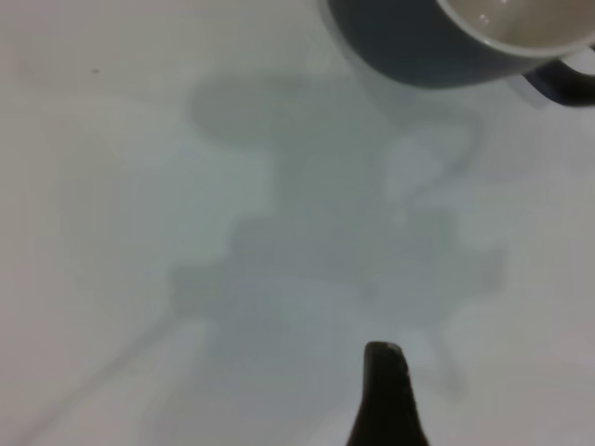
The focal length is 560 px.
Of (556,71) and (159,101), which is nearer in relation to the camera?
(159,101)

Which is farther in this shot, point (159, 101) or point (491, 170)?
point (491, 170)

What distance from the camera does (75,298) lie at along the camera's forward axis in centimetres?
25.3

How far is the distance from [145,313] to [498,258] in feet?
0.572

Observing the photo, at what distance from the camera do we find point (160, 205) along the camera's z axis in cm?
25.1

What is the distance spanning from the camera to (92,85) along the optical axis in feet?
0.776

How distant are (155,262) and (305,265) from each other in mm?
69

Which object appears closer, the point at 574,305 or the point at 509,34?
the point at 509,34

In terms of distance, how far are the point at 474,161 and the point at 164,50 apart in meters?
0.151

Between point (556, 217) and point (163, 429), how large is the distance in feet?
0.722

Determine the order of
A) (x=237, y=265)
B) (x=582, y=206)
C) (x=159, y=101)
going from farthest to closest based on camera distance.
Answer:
(x=582, y=206)
(x=237, y=265)
(x=159, y=101)

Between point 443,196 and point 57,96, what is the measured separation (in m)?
0.179

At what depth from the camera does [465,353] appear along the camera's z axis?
0.294 m

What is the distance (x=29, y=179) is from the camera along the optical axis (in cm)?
24.0

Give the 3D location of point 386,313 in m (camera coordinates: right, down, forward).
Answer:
(0.047, 0.043, 0.281)

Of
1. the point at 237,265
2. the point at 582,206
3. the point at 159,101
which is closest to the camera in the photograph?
the point at 159,101

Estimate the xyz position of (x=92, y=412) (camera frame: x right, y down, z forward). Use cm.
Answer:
(-9.3, 8.6, 26.6)

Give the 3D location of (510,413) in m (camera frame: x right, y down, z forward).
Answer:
(0.117, 0.100, 0.307)

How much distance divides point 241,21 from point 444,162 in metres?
0.113

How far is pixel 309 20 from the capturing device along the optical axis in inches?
9.70

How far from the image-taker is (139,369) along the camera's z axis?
265 mm

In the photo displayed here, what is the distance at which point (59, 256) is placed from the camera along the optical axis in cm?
24.8

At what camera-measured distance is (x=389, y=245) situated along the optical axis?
0.899ft
